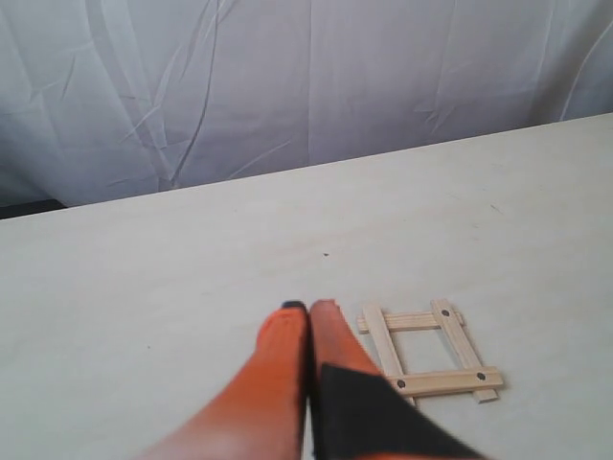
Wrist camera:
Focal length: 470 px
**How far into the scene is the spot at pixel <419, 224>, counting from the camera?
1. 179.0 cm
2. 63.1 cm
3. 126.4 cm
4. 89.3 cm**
2.

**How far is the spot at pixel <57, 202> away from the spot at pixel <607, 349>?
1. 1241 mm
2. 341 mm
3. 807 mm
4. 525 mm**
3.

